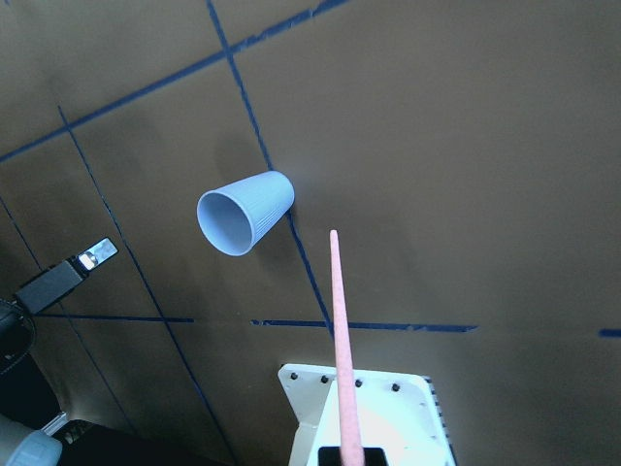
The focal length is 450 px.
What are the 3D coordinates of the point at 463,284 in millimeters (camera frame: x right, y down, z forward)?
(174, 61, 516)

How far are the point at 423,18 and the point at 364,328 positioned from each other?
0.393m

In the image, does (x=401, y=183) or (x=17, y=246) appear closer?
(x=401, y=183)

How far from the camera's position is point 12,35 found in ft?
2.427

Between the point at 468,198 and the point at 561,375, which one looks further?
the point at 561,375

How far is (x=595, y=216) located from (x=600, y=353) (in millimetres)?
158

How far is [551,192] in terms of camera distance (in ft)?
1.396

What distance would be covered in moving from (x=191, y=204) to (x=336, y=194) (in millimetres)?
259

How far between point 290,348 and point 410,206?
34.1 cm

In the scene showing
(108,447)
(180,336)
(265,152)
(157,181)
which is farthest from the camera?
(108,447)

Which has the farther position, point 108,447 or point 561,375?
point 108,447

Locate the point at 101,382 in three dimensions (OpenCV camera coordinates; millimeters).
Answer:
(-559, 400, 1191)

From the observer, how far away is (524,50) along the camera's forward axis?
38.6cm

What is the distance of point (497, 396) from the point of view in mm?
561

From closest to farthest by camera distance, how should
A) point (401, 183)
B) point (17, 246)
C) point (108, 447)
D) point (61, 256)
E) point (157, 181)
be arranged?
point (401, 183) → point (157, 181) → point (61, 256) → point (17, 246) → point (108, 447)

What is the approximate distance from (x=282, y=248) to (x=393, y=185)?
0.656 ft

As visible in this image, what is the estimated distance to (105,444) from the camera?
1.273m

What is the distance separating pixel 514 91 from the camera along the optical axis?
404mm

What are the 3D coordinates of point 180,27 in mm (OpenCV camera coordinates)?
(-163, -254, 559)

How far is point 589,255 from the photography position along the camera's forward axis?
43.3cm

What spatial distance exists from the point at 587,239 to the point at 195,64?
0.489 metres

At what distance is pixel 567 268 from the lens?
0.449 meters

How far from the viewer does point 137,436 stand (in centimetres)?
123.6
